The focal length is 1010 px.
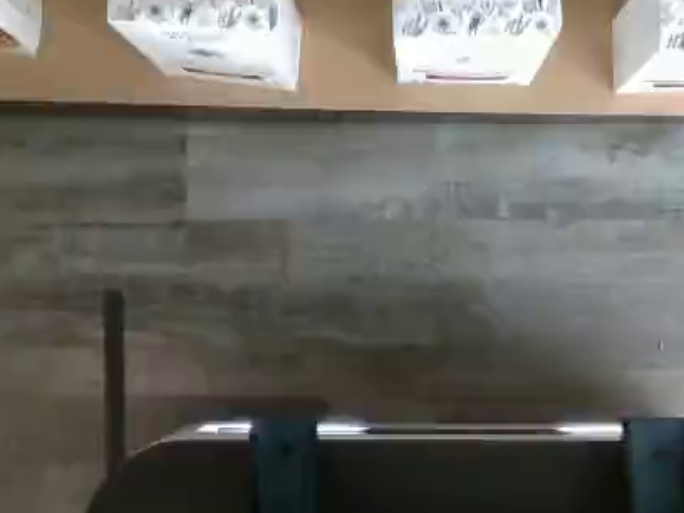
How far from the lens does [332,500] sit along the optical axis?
2.100 feet

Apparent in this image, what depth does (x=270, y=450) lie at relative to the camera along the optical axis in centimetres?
62.8

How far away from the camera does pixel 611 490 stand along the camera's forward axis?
24.78 inches

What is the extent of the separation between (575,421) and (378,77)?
1.228 ft

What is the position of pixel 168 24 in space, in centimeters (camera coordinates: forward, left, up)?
(75.1, 12.6, 16.8)

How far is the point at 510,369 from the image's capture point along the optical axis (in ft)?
3.166

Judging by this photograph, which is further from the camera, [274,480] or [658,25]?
[658,25]

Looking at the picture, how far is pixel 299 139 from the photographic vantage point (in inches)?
39.02

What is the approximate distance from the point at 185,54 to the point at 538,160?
1.163ft

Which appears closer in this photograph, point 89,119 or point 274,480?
point 274,480

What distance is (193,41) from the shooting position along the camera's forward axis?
78.2 centimetres

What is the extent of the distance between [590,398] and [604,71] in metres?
0.307

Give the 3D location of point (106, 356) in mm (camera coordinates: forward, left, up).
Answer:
(995, 229, -97)

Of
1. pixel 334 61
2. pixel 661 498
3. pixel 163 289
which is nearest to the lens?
pixel 661 498

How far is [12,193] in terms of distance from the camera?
1.008m

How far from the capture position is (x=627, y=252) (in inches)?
37.89

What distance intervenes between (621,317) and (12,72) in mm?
609

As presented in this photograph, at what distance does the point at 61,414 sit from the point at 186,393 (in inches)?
4.88

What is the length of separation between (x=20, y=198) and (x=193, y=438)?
1.462 ft

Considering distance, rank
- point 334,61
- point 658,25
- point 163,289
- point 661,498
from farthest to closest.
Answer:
point 163,289 > point 334,61 > point 658,25 > point 661,498

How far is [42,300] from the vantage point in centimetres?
100.1

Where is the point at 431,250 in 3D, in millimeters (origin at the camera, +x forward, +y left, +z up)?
(976, -87, 6)

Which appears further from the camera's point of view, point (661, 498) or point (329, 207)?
point (329, 207)
